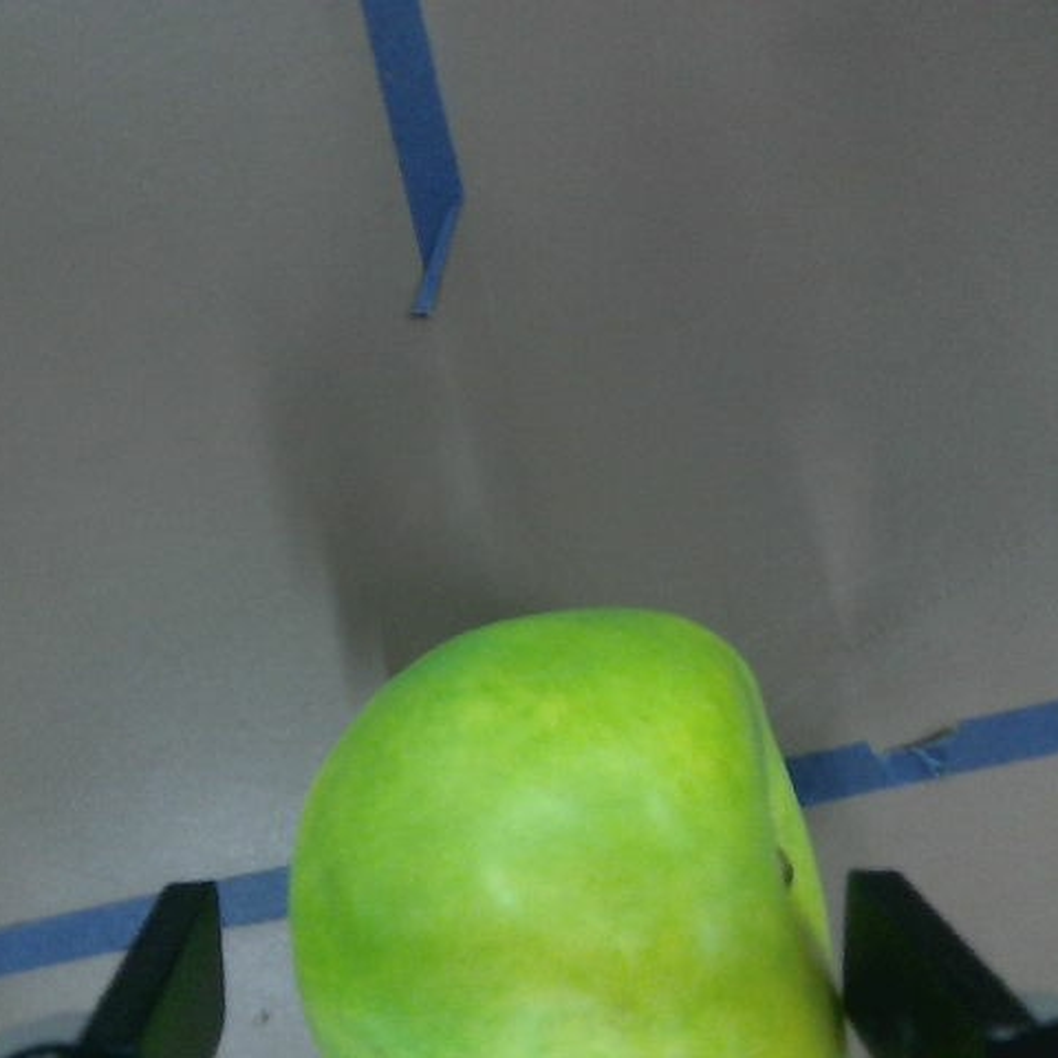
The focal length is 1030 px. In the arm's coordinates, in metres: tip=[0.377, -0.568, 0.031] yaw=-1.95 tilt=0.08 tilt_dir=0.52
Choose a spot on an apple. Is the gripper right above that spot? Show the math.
Apple: pixel (556, 854)
Spot straight below the gripper: (525, 898)
Gap right in the image ~ 0.004 m
Gap up in the image ~ 0.016 m
Image right, in the arm's axes = (cos(yaw), sin(yaw)) = (cos(-1.95), sin(-1.95)) = (-0.370, -0.929)
Image up, in the arm's axes = (-sin(yaw), cos(yaw)) = (0.929, -0.370)
Move = gap right * image right + gap up * image up = 0.004 * (-0.370, -0.929) + 0.016 * (0.929, -0.370) = (0.013, -0.010) m
Target = tip + move = (0.377, -0.568) + (0.013, -0.010) = (0.390, -0.578) m
Distance to move = sqrt(0.013**2 + (-0.010)**2) = 0.016 m
Lined up (within 0.02 m)? 0.016 < 0.02, so yes
